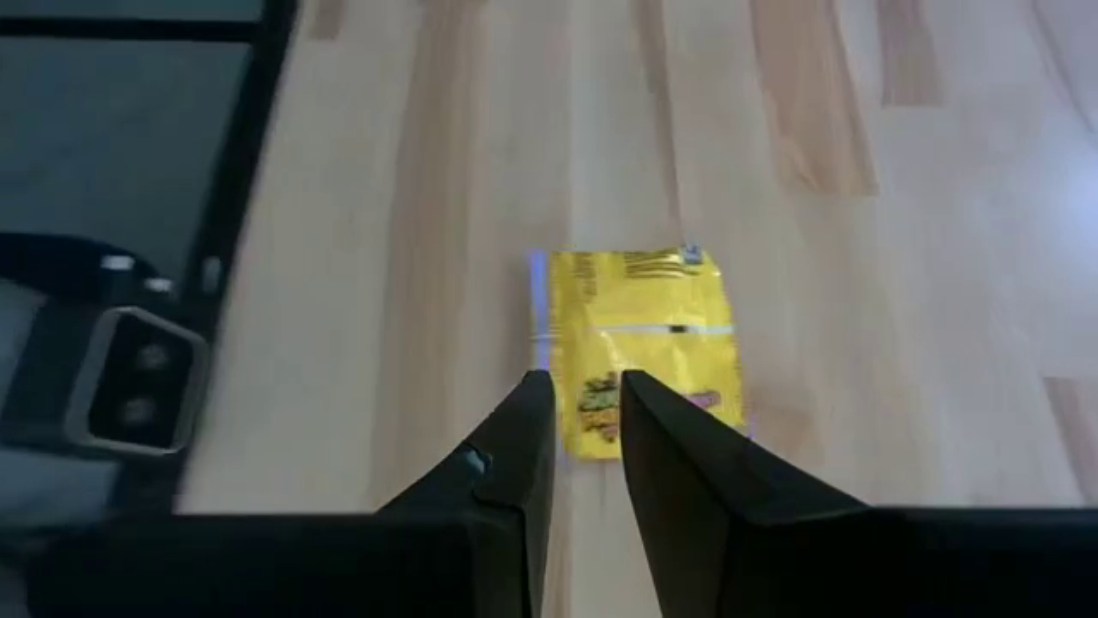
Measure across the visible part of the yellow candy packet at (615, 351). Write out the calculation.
Actual size: about 7.4 cm
Opposite edges: (536, 358), (735, 343)
Size in pixels = sqrt((735 - 536)^2 + (358 - 343)^2) = 200 px
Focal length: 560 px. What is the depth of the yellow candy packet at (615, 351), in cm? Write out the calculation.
Depth = focal length * actual size / size in pixels = 560 * 7.4 / 200 = 20.7 cm
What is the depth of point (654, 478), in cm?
8.5
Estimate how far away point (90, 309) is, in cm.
16.7
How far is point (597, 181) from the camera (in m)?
0.244
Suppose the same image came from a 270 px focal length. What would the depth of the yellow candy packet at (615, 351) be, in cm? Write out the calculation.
Depth = focal length * actual size / size in pixels = 270 * 7.4 / 200 = 10.0 cm
